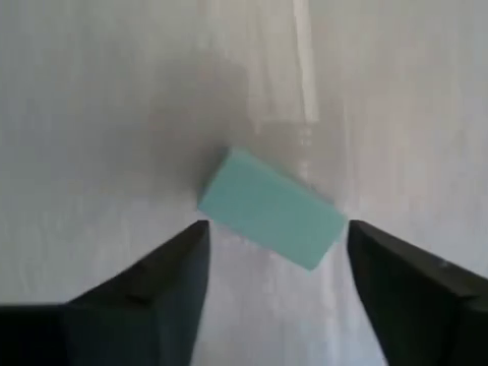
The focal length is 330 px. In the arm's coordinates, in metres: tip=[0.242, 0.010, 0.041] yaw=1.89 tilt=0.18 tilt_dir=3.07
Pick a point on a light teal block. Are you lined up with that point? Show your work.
Light teal block: pixel (244, 193)
Spot straight below the gripper: (259, 199)
Offset right in the image ~ -0.008 m
Offset up in the image ~ 0.006 m
Image right, in the arm's axes = (cos(yaw), sin(yaw)) = (cos(1.89), sin(1.89)) = (-0.314, 0.949)
Image up, in the arm's axes = (-sin(yaw), cos(yaw)) = (-0.949, -0.314)
Move = offset right * image right + offset up * image up = -0.008 * (-0.314, 0.949) + 0.006 * (-0.949, -0.314) = (-0.003, -0.009) m
Target = tip + move = (0.242, 0.010) + (-0.003, -0.009) = (0.239, 0.001) m
Distance to move = sqrt((-0.003)**2 + (-0.009)**2) = 0.009 m
Lined up (within 0.02 m)? 0.009 < 0.02, so yes
